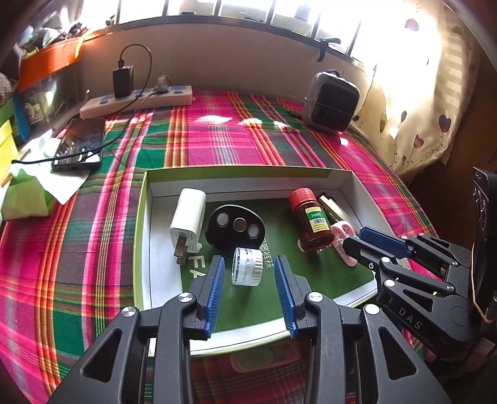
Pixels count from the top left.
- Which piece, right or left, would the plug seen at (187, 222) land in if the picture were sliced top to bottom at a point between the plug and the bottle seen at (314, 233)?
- left
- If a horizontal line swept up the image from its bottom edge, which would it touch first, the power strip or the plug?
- the plug
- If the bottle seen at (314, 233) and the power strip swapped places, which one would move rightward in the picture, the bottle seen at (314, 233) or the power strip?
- the power strip
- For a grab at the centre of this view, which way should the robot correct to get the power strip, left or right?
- left
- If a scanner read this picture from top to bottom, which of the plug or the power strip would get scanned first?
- the power strip
